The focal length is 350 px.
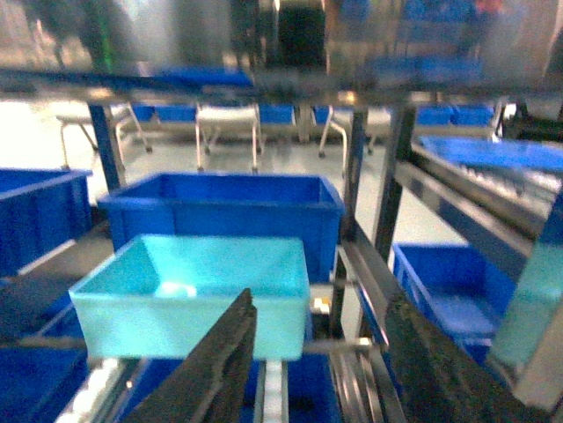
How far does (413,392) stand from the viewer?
3.22 inches

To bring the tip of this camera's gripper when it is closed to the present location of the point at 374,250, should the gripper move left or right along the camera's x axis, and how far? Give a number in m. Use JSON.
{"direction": "right", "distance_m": 0.181}

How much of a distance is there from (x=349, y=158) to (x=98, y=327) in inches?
27.24

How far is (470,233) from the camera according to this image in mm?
534

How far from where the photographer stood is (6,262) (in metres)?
0.70

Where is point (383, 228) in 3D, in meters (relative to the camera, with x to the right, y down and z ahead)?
(0.269, 0.029, 1.007)

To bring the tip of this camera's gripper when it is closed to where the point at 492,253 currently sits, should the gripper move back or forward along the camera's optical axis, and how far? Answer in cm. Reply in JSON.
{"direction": "forward", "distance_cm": 37.8}

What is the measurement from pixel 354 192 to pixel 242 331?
0.93m

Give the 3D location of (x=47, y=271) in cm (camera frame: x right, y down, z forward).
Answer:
(-47.0, 10.3, 68.3)

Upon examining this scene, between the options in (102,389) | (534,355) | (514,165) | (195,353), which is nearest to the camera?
(195,353)

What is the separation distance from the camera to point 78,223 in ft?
3.15

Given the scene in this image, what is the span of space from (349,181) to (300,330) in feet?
1.85

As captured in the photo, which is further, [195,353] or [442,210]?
[442,210]

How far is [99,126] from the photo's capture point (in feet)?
2.90

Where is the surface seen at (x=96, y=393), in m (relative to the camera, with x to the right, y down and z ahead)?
(-0.245, 0.222, 0.447)

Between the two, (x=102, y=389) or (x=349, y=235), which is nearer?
(x=102, y=389)

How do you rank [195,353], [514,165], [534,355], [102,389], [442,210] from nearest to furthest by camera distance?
[195,353] → [534,355] → [102,389] → [442,210] → [514,165]

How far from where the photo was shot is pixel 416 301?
43.35 inches

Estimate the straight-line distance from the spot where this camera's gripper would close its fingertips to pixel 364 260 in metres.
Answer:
0.78

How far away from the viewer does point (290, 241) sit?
68.5cm

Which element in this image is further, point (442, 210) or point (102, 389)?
point (442, 210)

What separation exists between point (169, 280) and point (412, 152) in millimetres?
658

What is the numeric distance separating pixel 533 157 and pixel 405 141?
1.271 feet

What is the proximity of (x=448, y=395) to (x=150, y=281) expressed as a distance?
68.9 centimetres

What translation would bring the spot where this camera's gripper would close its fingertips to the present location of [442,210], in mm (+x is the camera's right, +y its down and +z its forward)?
(269, -38, 540)

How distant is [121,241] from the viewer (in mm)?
708

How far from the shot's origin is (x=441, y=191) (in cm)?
66.2
